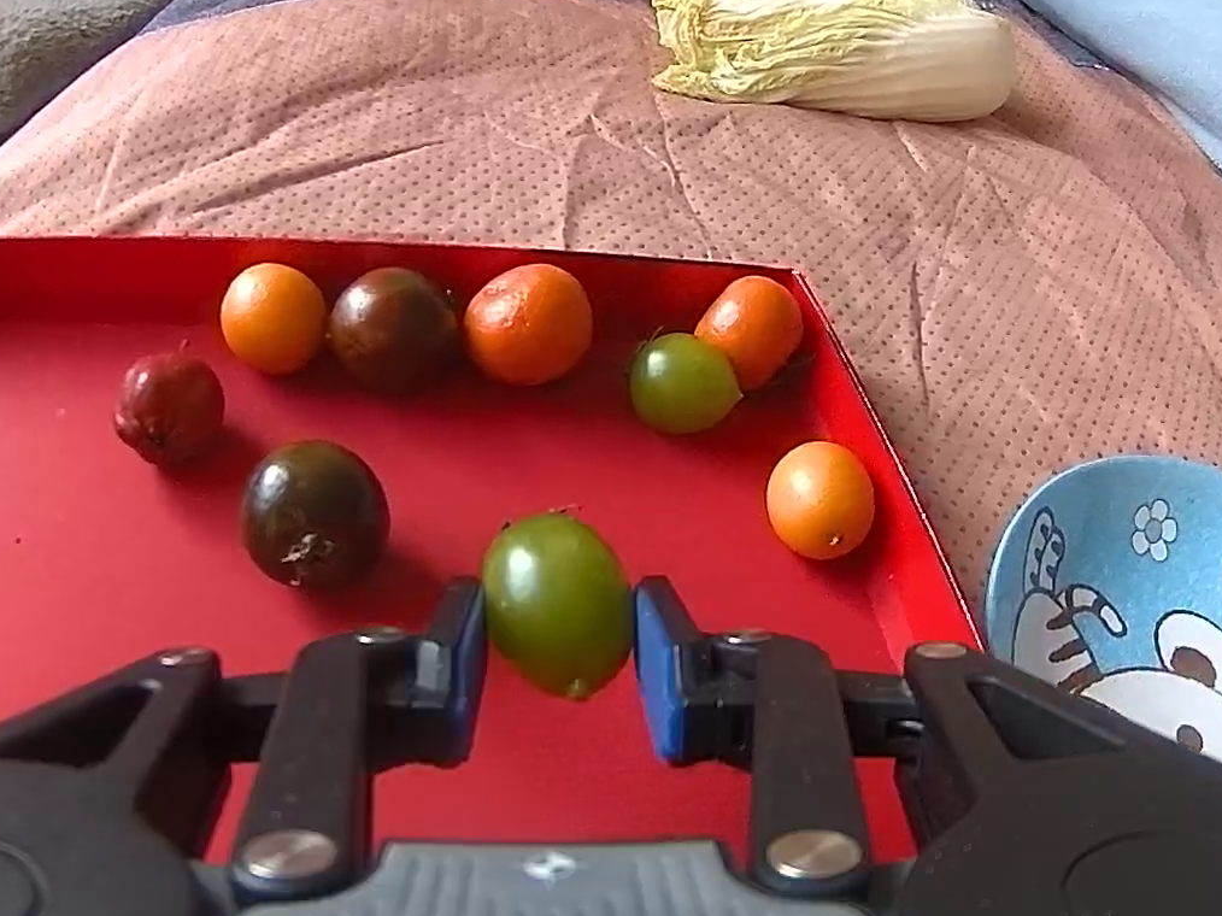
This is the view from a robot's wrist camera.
If the image is given a quarter turn counterclockwise, would the glossy green oval tomato at [556, 586] end up above or below the small dark red fruit at [168, 417]?
Answer: Above
If the image is given a quarter turn counterclockwise, would the large orange fruit at [529, 326] end up above or below the small dark red fruit at [168, 417]?
Answer: Above
After applying np.flipud to the image, which would appear higher, the small dark red fruit at [168, 417] or the glossy green oval tomato at [556, 586]?
Answer: The glossy green oval tomato
